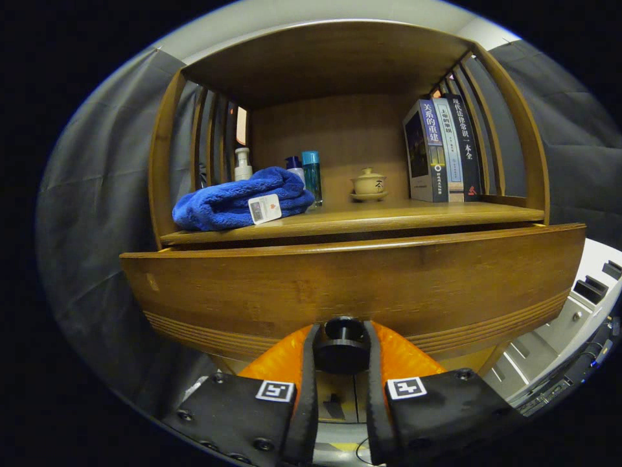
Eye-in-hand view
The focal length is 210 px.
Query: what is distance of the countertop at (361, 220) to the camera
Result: Depth: 8.4 in.
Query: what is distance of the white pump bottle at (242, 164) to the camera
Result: Depth: 19.4 in.
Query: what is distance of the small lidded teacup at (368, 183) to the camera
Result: Depth: 18.1 in.
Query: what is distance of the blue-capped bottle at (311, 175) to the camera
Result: Depth: 18.7 in.
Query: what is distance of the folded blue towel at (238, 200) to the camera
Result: Depth: 10.0 in.
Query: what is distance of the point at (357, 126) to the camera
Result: Depth: 20.6 in.
